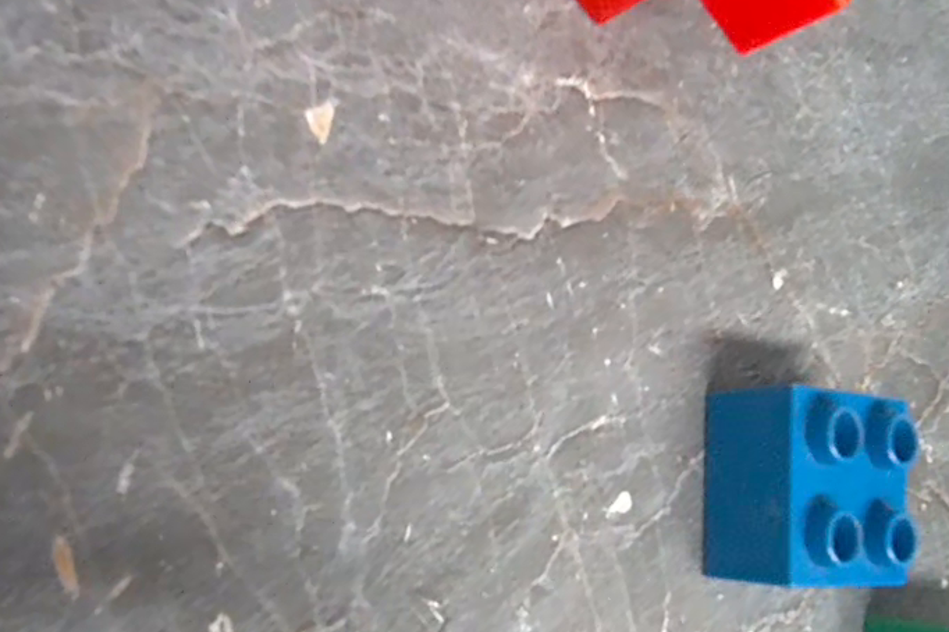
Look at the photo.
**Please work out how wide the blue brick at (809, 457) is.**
Around 3.7 centimetres, I'd say.

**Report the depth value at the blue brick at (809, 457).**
That's 15.7 centimetres.

